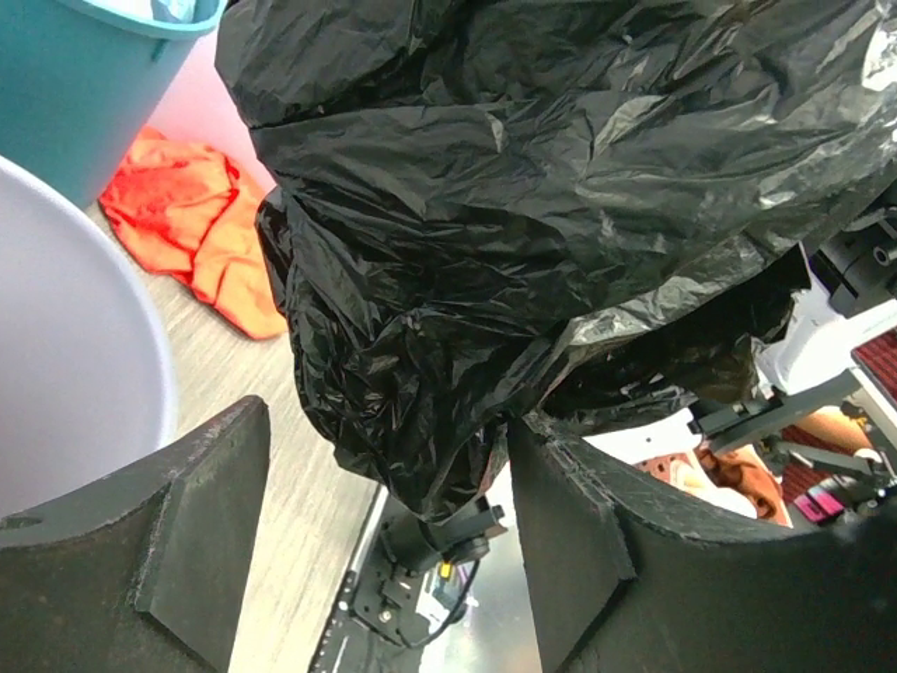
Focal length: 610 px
[request] Is the trash bag near (551, 164) at a distance of less than 15 cm from the tips of the gripper fingers?
a: No b: Yes
[reply] b
[request] The distance from the gripper fingertips to the teal-green bin near (39, 76) is what?
a: 43.5 cm b: 78.7 cm
[reply] a
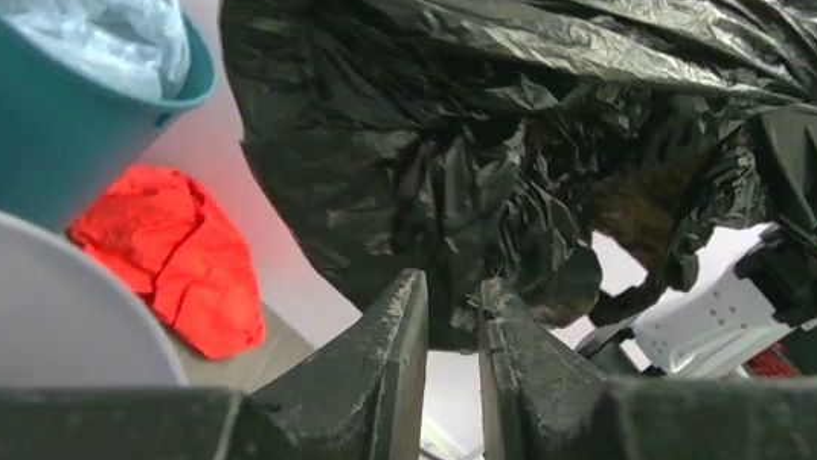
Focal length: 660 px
[request] Is the trash bag near (502, 72) at a distance of less than 10 cm from the tips of the gripper fingers?
a: No b: Yes
[reply] b
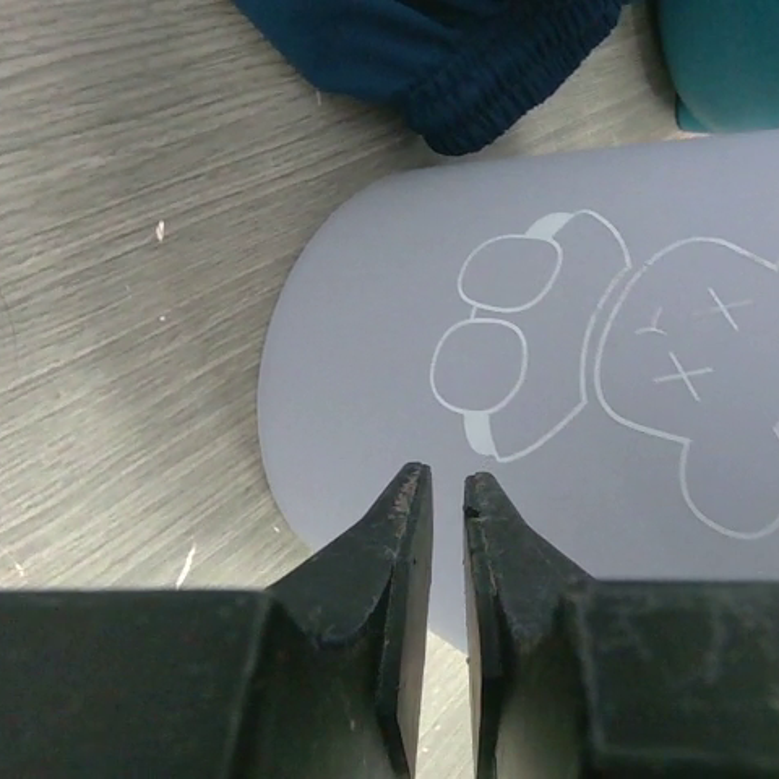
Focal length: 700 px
[request] Is the dark blue cloth near (458, 60) at a distance of less than 10 cm from the tips of the gripper fingers?
a: Yes b: No
[reply] b
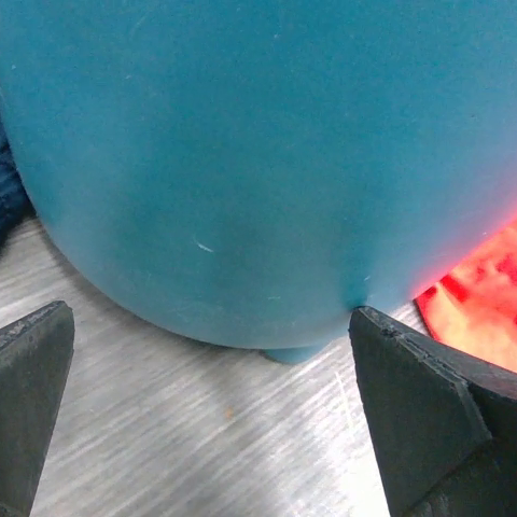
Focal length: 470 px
[request] Is the trash bin near (277, 151) at a distance of less than 4 cm from the tips of the gripper fingers?
a: Yes b: No
[reply] b
